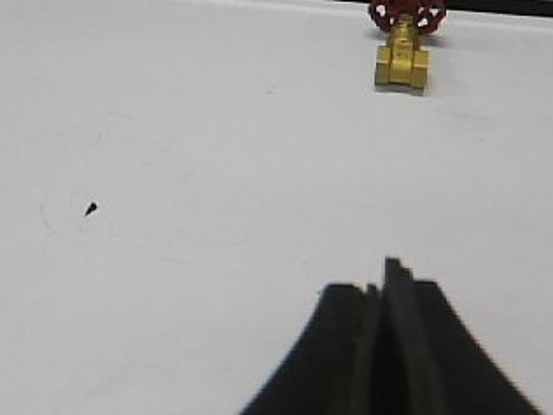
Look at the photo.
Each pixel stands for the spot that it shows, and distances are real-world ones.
1. Please determine how far apart the spot at pixel (13, 168) and the spot at pixel (392, 32) are.
Approximately 24.7 centimeters.
2. Please determine how far apart the spot at pixel (62, 335) and the spot at pixel (200, 251) are.
Approximately 7.7 centimeters.
3. Please determine how far apart the spot at pixel (77, 328) and the spot at pixel (322, 288) are.
Approximately 11.5 centimeters.
4. Is the spot at pixel (322, 288) further away from the camera than the spot at pixel (13, 168)? (yes/no)
No.
5. Is the spot at pixel (392, 32) farther from the camera than the spot at pixel (77, 328), or is it the other way around?
The spot at pixel (392, 32).
6. How far from the camera would you say the spot at pixel (125, 77) is?
Approximately 55.4 centimeters.
7. Work out how far the spot at pixel (62, 335) is from the camera's viewpoint.
Approximately 41.4 centimeters.
8. depth from camera for the spot at pixel (200, 251)
Approximately 45.1 centimeters.
